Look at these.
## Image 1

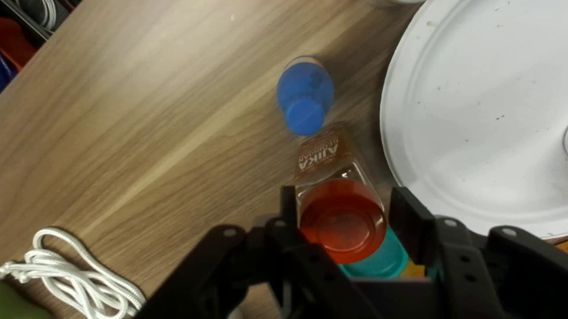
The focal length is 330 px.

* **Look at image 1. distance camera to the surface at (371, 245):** 16.0 cm
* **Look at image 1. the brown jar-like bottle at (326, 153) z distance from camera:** 20.2 cm
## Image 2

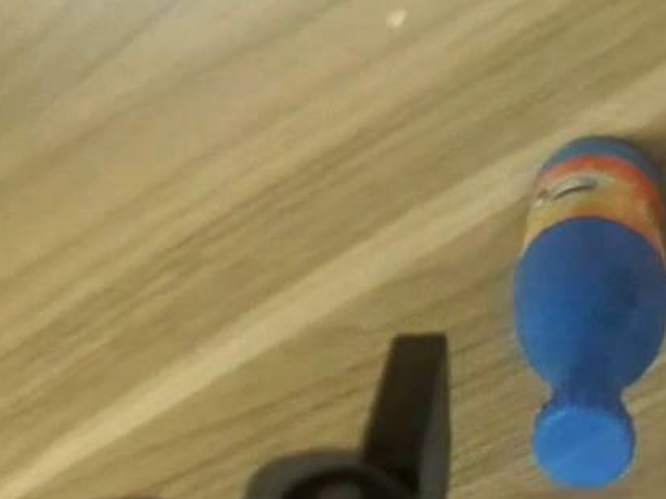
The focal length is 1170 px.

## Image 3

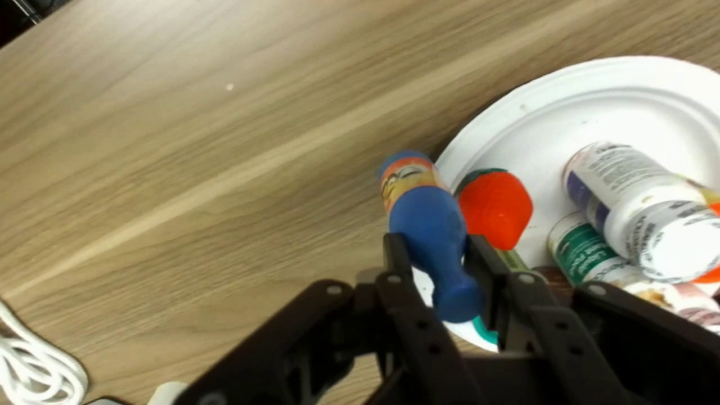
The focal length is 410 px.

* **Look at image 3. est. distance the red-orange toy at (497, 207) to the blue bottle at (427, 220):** 8.0 cm
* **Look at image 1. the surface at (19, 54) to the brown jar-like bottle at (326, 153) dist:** 131.1 cm
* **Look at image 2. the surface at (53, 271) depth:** 33.8 cm
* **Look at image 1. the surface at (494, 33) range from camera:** 21.6 cm
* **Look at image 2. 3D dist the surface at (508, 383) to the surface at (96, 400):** 11.8 cm
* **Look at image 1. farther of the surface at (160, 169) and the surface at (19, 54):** the surface at (19, 54)
